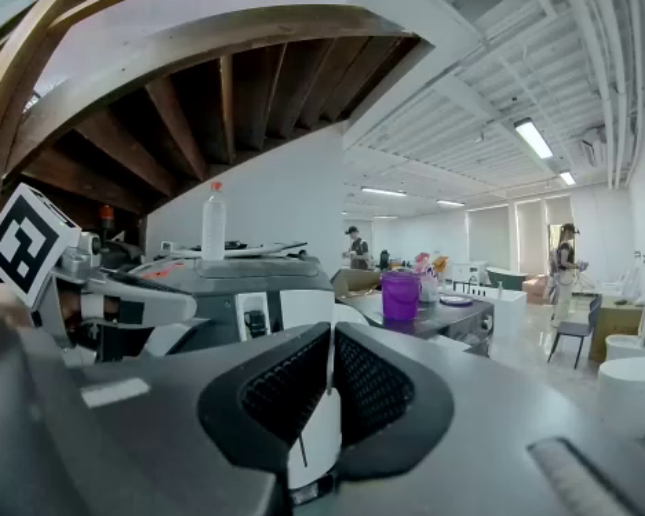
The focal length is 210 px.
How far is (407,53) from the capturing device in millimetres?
996

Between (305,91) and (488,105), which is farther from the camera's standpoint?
(488,105)

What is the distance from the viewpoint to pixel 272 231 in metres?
1.777

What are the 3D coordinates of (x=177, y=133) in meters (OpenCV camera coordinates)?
(-0.730, -0.578, 0.798)

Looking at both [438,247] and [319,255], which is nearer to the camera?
[319,255]

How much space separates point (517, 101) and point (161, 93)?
2857 millimetres

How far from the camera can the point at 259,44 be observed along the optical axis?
488mm

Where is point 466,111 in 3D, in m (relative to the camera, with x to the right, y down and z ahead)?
(1.566, -1.542, 1.604)

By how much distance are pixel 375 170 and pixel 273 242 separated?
278.0 centimetres

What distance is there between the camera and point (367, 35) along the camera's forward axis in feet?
1.998

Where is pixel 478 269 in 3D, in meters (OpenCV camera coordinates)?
(4.125, 0.444, 4.756)

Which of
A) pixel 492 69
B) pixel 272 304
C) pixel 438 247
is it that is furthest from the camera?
pixel 438 247

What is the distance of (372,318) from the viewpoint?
0.778 meters

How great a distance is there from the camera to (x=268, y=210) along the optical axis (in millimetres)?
1745

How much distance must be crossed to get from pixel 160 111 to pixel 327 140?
5.372 feet

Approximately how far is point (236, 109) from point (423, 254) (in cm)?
138.5

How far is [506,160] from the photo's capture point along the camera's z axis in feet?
8.272

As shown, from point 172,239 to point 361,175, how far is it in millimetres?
3528

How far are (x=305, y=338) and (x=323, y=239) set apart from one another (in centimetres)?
191.0

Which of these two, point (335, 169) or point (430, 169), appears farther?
point (430, 169)

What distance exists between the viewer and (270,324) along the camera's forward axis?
535mm

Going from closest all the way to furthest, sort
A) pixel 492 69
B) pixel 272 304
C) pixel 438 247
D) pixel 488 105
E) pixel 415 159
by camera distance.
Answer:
pixel 272 304 < pixel 492 69 < pixel 488 105 < pixel 415 159 < pixel 438 247

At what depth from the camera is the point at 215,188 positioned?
54.5 cm
